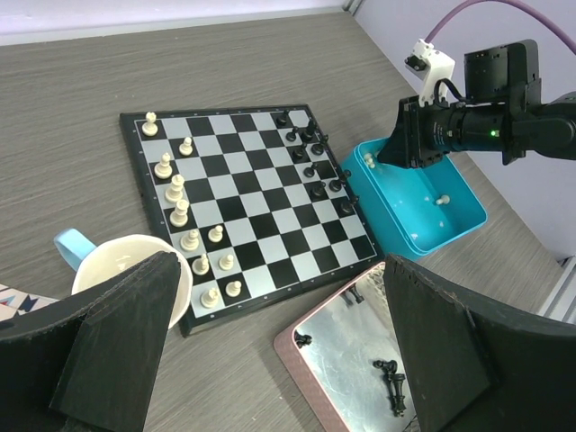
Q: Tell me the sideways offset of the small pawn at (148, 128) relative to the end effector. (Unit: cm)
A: 16.6 to the left
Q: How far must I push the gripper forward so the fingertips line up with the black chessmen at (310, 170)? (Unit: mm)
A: 287
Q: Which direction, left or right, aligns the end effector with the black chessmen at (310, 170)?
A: right
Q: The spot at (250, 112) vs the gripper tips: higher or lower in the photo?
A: Higher
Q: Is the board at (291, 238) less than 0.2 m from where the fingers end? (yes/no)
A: No
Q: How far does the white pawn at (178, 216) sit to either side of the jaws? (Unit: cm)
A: 11.6 to the left
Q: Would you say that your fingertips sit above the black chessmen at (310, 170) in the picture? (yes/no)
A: No
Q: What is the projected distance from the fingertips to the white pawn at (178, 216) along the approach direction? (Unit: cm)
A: 16.8
